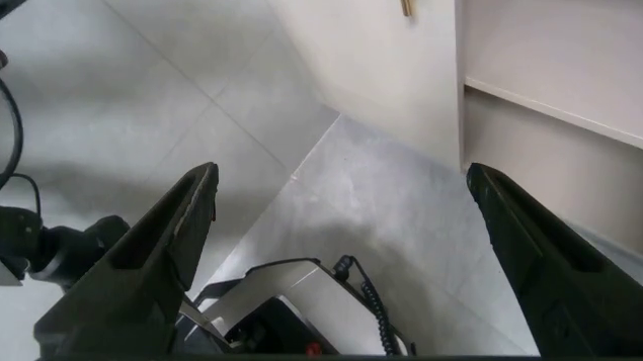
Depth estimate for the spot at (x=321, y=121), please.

990 mm

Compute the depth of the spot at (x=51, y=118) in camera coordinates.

517 mm

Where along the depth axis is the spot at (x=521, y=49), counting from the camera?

480 mm

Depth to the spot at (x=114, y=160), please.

630 mm

